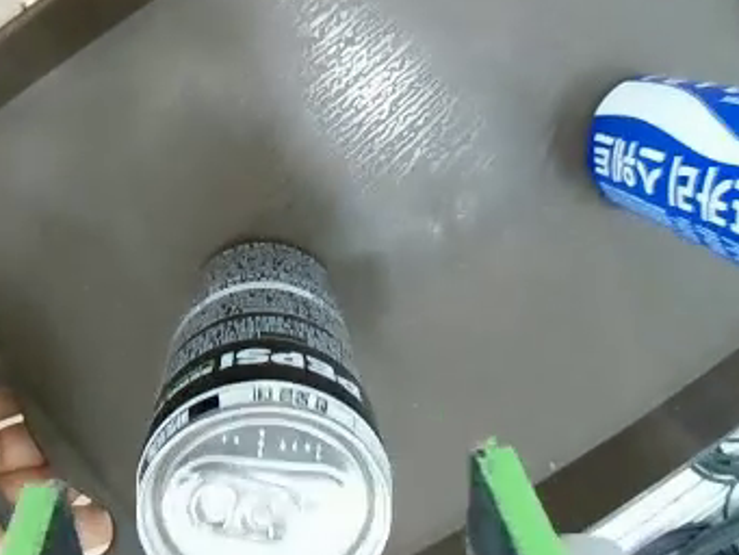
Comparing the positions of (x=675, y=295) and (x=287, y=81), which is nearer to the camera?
(x=287, y=81)

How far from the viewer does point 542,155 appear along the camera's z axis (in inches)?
11.44

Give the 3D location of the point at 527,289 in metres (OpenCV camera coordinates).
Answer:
(0.063, 0.005, 0.307)

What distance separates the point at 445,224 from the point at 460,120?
0.04 metres

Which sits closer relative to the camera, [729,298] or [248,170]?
[248,170]

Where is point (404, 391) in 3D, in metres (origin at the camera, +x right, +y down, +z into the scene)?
(0.014, 0.046, 0.314)

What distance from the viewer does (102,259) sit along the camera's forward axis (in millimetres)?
279

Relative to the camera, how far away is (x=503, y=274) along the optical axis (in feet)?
1.00

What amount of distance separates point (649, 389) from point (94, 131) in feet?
0.83

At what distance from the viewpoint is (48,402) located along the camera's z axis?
0.965 feet

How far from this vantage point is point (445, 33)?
0.892 feet

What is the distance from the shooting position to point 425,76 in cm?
27.5

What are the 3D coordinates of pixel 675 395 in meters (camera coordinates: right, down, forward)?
(0.139, 0.054, 0.337)

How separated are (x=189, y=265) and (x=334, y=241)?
54 mm

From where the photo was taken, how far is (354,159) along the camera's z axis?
0.28 metres

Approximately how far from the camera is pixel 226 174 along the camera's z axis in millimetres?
276

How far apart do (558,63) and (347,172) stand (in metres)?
0.09

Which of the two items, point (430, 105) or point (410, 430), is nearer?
point (430, 105)

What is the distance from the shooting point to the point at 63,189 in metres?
0.27

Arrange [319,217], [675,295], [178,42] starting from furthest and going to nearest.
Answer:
[675,295] > [319,217] > [178,42]

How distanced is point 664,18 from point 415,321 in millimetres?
154

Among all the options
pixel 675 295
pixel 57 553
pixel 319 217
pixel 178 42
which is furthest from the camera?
pixel 675 295
